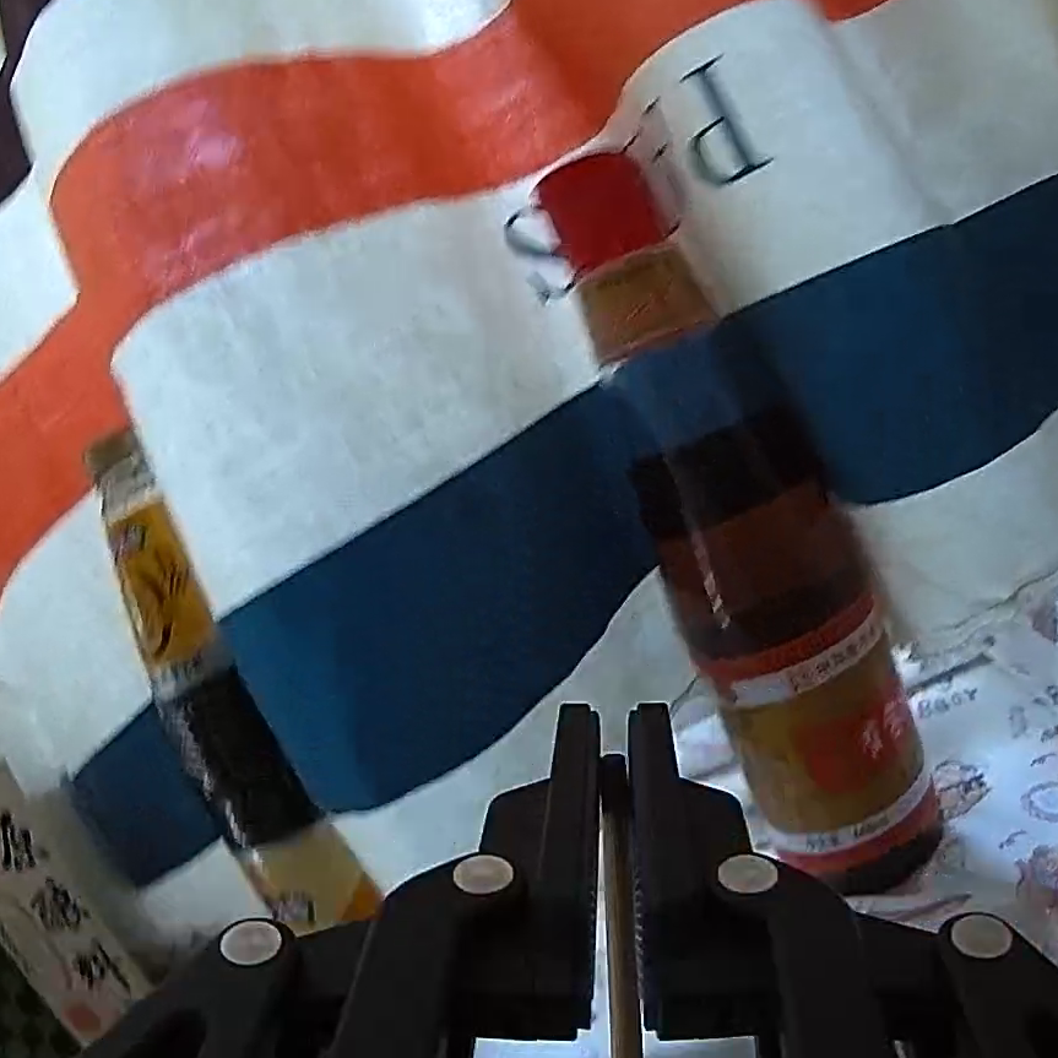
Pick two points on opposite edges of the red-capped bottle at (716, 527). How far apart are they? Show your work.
Physical size ~ 5.6 cm
Endpoints: (656, 548), (826, 491)
Size in pixels = sqrt((826 - 656)**2 + (548 - 491)**2) = 179 px
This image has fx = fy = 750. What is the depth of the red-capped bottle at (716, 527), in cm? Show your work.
Depth = focal length * physical size / size in pixels = 750 * 5.6 / 179 = 23.5 cm
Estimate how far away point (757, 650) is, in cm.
21.9
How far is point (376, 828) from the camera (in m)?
0.19
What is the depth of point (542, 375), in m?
0.24
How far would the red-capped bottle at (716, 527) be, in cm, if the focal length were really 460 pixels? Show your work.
Depth = focal length * physical size / size in pixels = 460 * 5.6 / 179 = 14.4 cm
